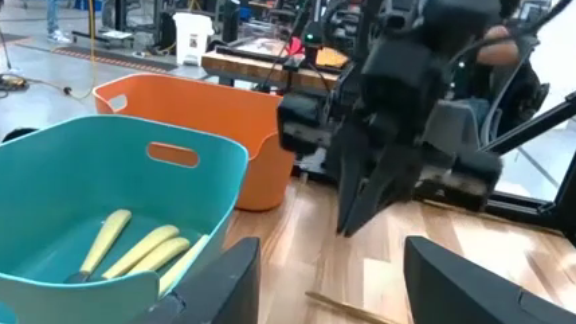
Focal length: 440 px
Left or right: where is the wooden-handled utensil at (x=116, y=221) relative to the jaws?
left
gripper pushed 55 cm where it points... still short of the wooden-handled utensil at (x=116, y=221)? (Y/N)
N
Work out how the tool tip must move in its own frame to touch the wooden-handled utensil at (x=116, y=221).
20.7 cm left, then 14.4 cm down, then 33.0 cm forward
